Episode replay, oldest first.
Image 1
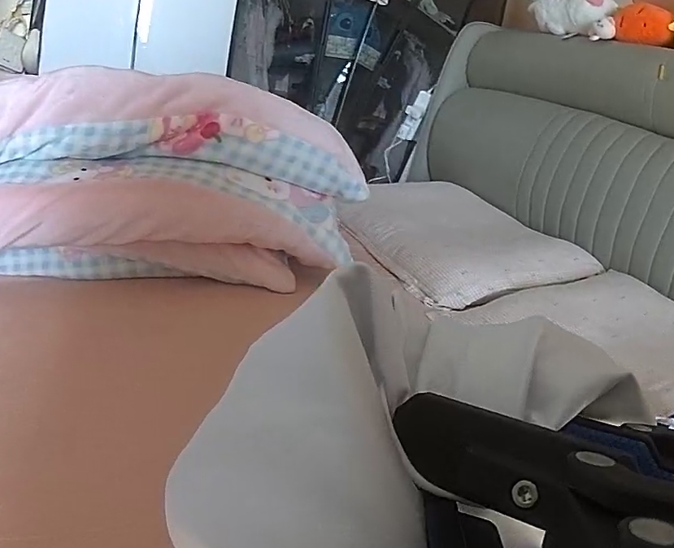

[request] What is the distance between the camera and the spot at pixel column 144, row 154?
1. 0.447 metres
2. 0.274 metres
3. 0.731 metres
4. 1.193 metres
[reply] 3
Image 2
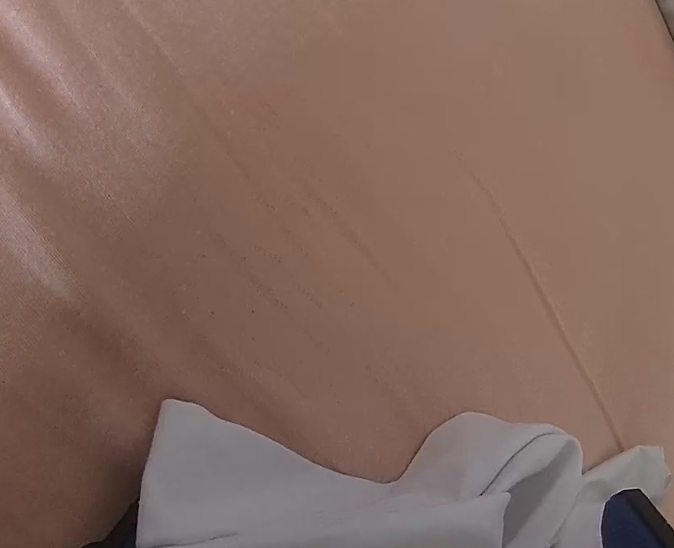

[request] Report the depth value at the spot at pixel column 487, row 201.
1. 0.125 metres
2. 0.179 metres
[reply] 2
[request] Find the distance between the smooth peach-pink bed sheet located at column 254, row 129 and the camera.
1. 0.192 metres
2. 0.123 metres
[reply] 2
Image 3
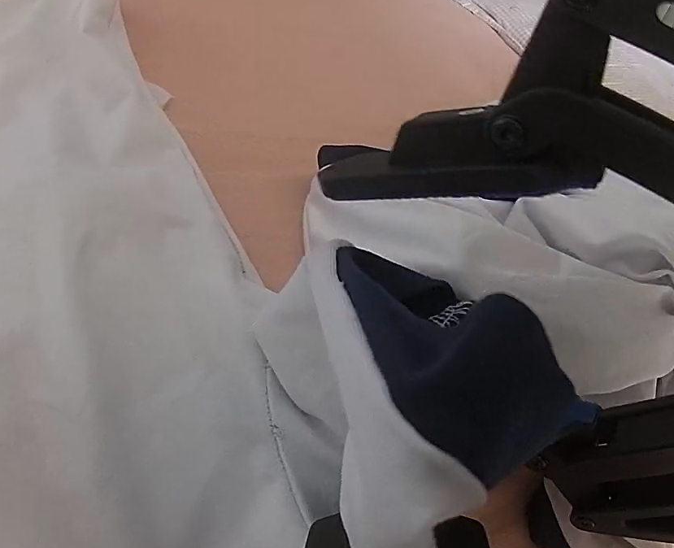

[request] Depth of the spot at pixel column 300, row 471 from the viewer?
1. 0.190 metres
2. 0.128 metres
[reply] 2
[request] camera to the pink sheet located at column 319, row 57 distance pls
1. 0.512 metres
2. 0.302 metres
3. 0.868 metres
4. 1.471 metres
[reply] 2
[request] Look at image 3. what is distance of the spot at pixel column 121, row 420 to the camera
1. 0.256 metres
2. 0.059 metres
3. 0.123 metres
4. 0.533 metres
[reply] 3
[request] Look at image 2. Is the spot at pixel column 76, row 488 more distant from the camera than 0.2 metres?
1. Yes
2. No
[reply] 2
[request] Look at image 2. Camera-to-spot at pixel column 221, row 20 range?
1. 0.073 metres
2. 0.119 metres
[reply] 2
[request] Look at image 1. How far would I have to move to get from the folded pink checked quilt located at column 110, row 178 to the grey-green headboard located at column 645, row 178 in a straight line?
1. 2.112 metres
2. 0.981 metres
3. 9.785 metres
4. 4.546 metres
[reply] 2
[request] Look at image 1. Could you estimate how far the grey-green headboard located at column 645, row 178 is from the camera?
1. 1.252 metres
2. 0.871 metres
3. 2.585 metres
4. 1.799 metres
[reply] 2
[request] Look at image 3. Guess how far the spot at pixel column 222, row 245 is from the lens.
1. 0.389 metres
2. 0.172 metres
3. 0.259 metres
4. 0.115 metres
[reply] 2
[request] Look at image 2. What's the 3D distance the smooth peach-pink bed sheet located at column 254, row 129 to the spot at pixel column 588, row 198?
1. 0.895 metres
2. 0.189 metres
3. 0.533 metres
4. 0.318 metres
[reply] 2
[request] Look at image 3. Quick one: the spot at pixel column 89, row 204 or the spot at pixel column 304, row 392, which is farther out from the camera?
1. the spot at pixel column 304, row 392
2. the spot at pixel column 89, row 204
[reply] 2
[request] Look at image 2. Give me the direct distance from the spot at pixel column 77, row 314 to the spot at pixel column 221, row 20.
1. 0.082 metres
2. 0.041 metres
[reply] 1
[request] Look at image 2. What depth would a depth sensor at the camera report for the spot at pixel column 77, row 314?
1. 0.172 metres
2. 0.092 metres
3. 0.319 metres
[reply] 2
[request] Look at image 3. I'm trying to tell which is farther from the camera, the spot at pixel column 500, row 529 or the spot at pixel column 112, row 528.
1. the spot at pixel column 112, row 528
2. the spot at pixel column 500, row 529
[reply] 2
